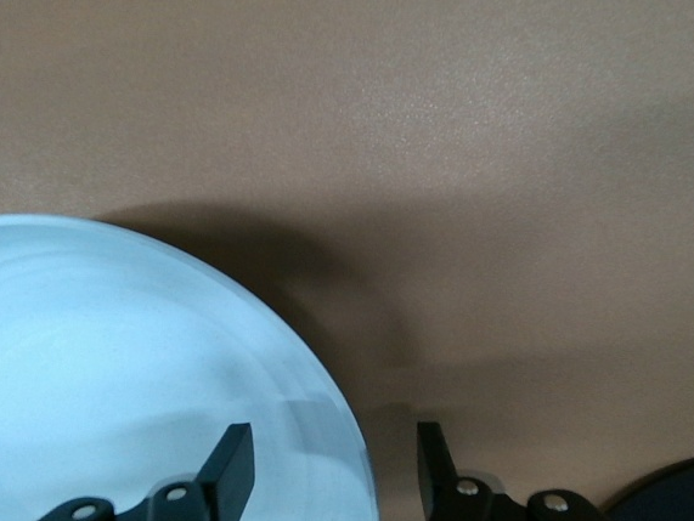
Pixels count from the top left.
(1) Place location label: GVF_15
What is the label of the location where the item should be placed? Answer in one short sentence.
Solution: The item should be placed at GVF_15.
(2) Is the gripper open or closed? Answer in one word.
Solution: Open
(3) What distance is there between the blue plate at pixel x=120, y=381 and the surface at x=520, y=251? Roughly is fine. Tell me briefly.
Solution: They're about 6 inches apart.
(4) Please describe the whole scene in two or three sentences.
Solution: A pale blue, round plate-like object lies on a plain brownish surface and is cut off by the left side of the photo. Two black gripper fingers with metal screws reach in from the bottom, one of them in front of the round object. Soft shadows fall across the surface, and part of a dark object shows at the lower right edge.
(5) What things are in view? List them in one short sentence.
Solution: In view are a pale blue round plate, two black gripper fingers, a brownish surface and part of a dark object at the right edge.
